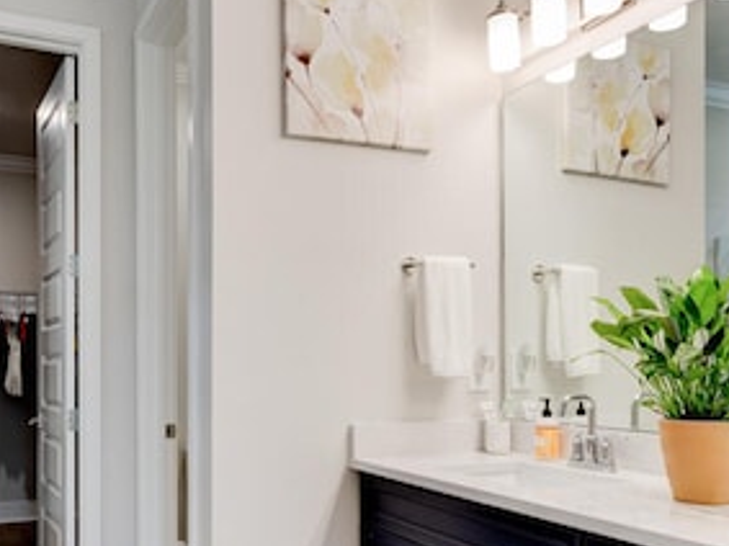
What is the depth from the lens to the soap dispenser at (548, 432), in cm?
225.4
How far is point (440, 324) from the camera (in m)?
2.29
